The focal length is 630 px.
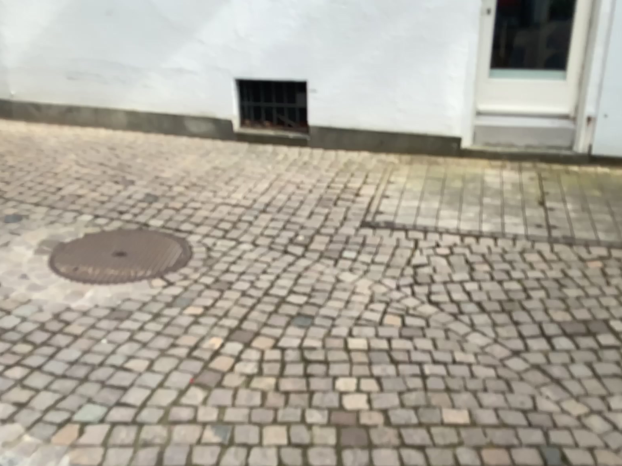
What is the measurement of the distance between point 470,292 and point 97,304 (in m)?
1.76

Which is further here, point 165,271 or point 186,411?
point 165,271

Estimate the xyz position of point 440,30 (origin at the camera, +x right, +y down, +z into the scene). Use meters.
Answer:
(0.93, -1.45, 4.49)

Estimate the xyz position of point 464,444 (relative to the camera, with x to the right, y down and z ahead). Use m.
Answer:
(0.51, 0.70, 2.08)

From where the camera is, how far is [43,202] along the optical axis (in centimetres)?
408

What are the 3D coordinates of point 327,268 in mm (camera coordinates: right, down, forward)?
(86, 187, 3321)

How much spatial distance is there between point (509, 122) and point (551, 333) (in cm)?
236

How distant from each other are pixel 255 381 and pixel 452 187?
2.36 meters

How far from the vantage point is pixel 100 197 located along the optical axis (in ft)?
13.8

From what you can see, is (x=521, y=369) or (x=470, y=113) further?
(x=470, y=113)

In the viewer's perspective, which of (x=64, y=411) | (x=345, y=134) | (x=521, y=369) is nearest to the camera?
(x=64, y=411)

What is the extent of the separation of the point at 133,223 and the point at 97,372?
1.58 metres

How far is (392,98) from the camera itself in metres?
4.77

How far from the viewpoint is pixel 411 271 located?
3276 millimetres

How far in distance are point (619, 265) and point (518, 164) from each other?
4.80ft

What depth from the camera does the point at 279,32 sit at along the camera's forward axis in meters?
4.79

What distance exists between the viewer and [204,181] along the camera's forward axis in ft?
14.5

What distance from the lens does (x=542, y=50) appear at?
15.3 feet

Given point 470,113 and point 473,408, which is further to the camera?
point 470,113

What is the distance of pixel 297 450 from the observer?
2039 millimetres

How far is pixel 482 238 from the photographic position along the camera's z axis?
359 cm

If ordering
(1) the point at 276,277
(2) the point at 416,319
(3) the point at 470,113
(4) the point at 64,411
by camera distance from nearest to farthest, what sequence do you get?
(4) the point at 64,411 < (2) the point at 416,319 < (1) the point at 276,277 < (3) the point at 470,113

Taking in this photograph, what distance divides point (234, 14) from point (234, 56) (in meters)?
0.31
